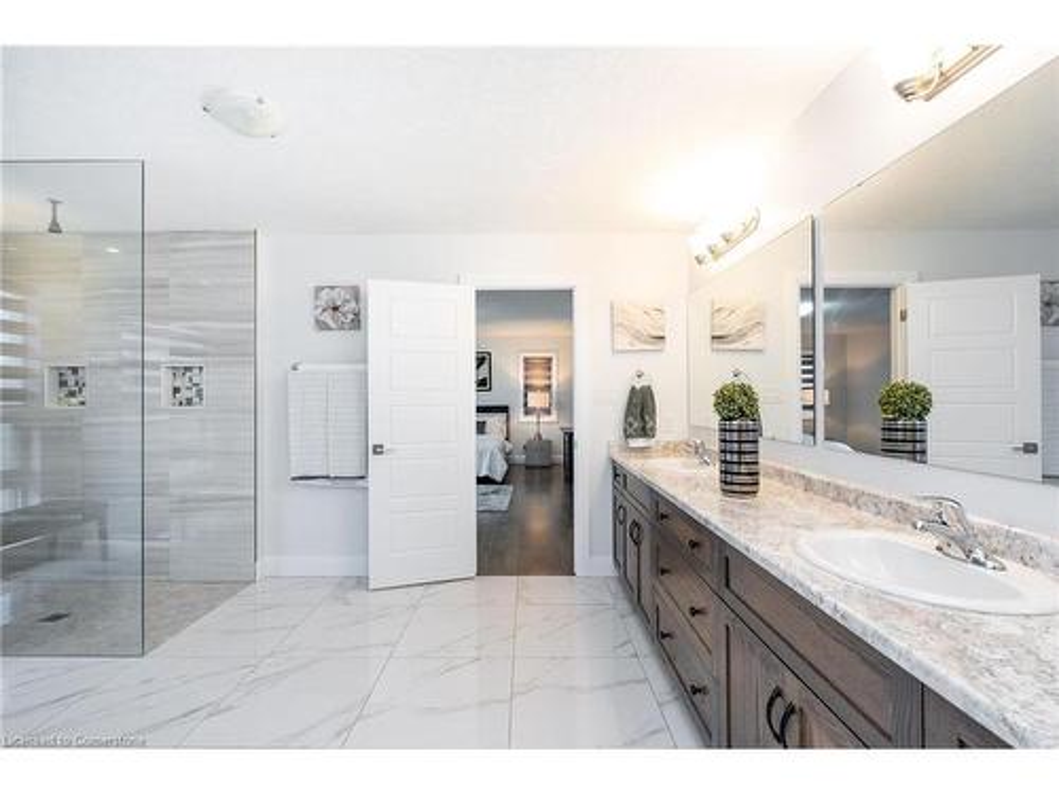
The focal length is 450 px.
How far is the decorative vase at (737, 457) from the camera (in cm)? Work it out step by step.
Endpoints: (739, 419), (739, 496)
Physical size ≈ 28.9 cm
Apparent size = 496 - 419 = 77 px
Depth = focal length · physical size / apparent size = 450 · 28.9 / 77 = 168.9 cm
